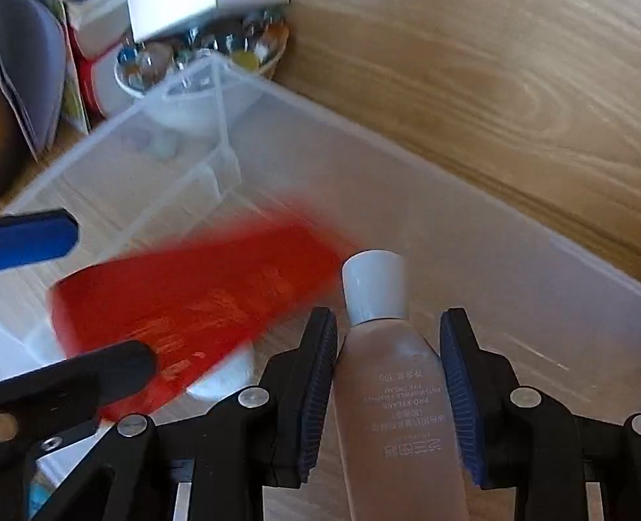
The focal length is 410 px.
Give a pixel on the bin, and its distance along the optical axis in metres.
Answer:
(458, 192), 0.137 metres

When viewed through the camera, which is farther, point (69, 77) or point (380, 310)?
point (69, 77)

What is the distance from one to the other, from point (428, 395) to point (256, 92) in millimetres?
136

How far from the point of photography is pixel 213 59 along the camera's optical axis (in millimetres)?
166

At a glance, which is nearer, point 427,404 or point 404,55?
point 427,404

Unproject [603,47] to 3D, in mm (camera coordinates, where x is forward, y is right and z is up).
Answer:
(142, 136, 103)

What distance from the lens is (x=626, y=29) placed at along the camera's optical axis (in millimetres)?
128

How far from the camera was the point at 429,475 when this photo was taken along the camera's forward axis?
0.298 ft

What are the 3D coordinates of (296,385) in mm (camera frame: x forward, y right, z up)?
(88, -6, -28)

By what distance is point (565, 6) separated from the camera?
0.457 feet

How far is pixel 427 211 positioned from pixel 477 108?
101 millimetres

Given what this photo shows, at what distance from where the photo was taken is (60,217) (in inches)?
4.75

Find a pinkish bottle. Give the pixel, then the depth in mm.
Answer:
(392,410), 99 mm

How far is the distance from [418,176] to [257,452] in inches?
4.30

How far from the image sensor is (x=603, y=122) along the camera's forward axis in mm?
171

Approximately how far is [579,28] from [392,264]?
0.154 meters

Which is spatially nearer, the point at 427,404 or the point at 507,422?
the point at 507,422

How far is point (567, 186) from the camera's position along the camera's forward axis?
21.3 centimetres

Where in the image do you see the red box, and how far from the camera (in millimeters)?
(188,305), 143 millimeters

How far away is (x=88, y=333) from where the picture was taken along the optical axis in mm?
125
